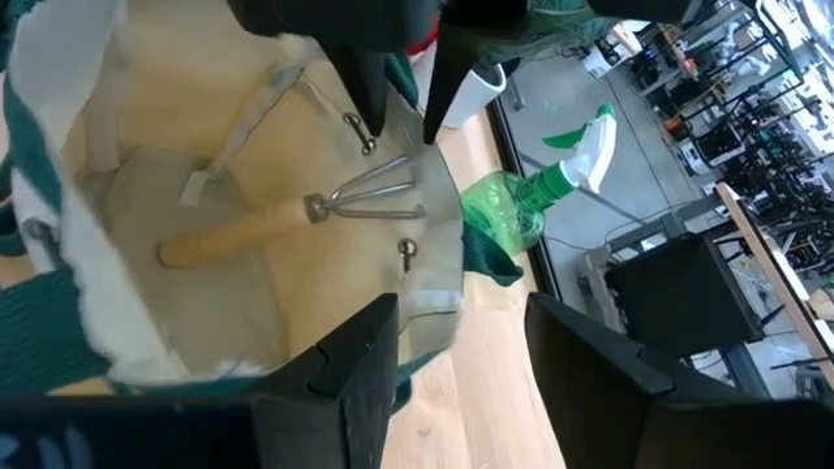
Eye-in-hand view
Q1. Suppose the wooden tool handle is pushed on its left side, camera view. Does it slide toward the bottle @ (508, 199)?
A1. yes

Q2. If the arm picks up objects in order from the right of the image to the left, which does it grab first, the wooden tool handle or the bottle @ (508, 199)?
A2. the bottle

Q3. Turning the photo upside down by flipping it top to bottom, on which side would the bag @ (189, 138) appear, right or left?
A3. left

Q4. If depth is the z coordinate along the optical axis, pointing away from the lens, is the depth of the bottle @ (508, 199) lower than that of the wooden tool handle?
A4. no

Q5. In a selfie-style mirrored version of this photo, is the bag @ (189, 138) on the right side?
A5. yes

